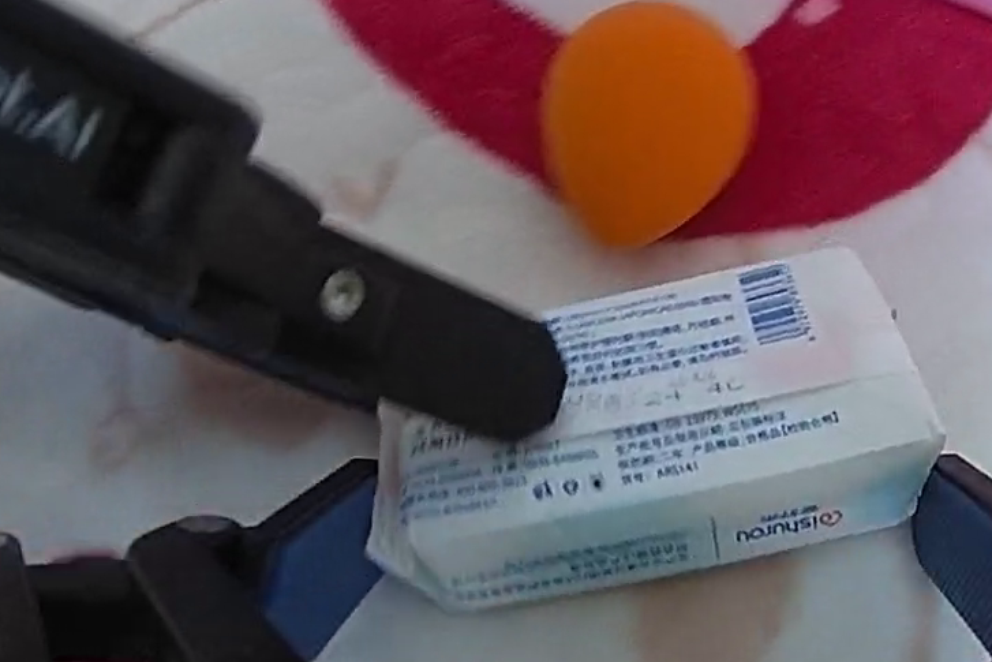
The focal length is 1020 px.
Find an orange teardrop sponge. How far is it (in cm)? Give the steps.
Position in the image: (644, 96)
Opposite edges: (559, 194), (726, 37)
Span in pixels = √((726 - 559)² + (194 - 37)²) = 229 px
Actual span ≈ 4.3 cm
Depth = focal length · actual span / span in pixels = 1020 · 4.3 / 229 = 19.2 cm
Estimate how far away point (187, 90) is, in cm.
8.3
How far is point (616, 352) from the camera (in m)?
0.140
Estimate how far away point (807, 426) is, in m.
0.130
